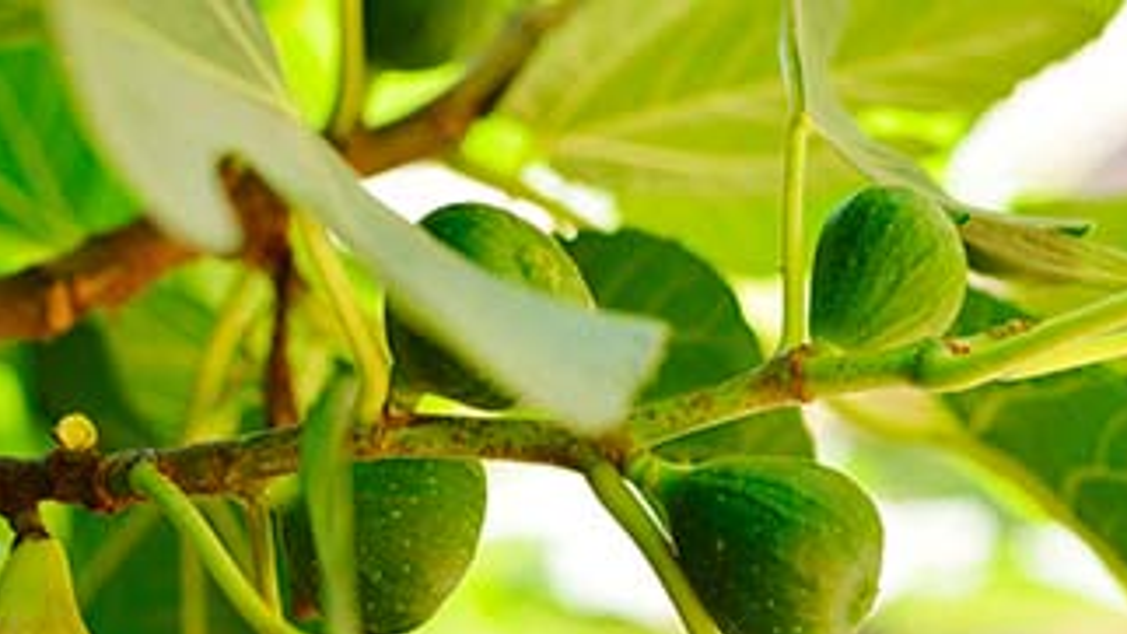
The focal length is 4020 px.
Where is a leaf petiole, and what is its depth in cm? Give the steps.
Location: (348, 320)
Opposite edges: (299, 215), (383, 415)
Size in the image = sqrt((383 - 299)**2 + (415 - 215)**2) = 217 px
Real size ~ 3.4 cm
Depth = focal length * real size / size in the image = 4020 * 3.4 / 217 = 63.0 cm
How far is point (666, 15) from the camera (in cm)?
90.2
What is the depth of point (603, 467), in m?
0.642
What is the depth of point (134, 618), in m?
0.891
